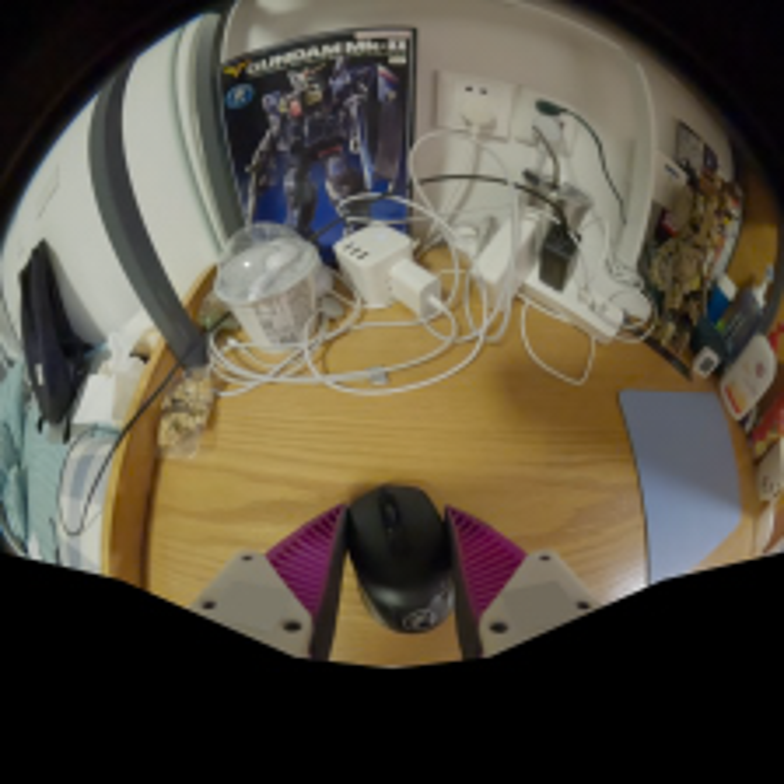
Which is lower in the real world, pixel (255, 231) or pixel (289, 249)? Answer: pixel (289, 249)
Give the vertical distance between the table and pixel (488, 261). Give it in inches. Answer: 2.7
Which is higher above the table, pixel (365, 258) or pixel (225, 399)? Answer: pixel (365, 258)
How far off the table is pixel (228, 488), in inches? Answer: 0.0
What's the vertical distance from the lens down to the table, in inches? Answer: 8.5
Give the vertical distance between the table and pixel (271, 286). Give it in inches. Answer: 3.1
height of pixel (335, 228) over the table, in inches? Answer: 2.3
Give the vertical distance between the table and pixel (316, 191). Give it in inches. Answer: 4.2
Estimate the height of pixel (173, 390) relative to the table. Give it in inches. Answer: 0.9
